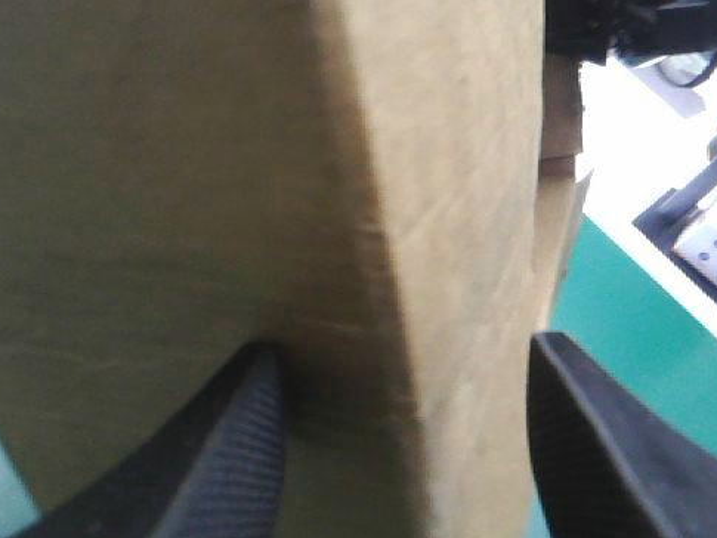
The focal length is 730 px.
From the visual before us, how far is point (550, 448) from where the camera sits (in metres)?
0.11

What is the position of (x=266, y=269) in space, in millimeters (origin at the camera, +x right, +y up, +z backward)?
(-14, 0, -111)

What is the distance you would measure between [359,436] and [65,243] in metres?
0.06

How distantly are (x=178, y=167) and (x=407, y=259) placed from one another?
3.6 centimetres

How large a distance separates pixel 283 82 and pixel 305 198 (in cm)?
1.7

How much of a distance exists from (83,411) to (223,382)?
0.203 ft

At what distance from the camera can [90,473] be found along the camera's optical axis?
165 mm

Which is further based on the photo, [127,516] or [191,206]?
[191,206]

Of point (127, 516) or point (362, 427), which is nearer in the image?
point (127, 516)

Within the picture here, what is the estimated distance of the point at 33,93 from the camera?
0.353 ft

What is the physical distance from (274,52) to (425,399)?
0.07 metres

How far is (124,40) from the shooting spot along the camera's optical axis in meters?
0.10

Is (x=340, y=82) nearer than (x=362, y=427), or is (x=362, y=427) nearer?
(x=340, y=82)

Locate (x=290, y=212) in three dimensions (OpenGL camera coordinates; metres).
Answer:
(-0.010, 0.008, -0.103)

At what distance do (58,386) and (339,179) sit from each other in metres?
0.08

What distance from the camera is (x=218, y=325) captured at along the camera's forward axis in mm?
123

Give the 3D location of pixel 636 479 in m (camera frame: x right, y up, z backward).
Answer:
(0.028, -0.021, -0.076)

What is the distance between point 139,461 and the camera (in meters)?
0.09

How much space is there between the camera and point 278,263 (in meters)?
0.11

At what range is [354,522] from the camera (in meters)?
0.14

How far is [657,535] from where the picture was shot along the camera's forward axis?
0.220 feet
